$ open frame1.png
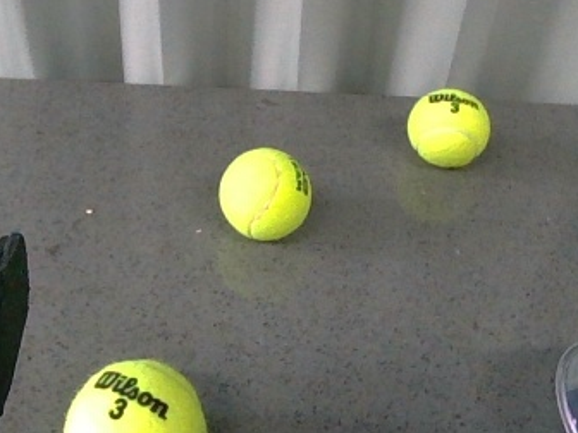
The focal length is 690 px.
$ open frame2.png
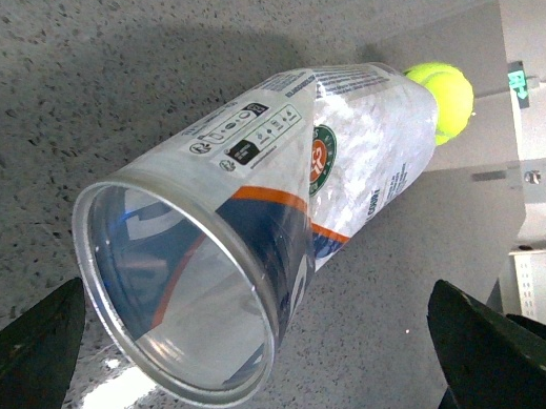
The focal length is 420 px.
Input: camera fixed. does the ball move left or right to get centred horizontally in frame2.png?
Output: left
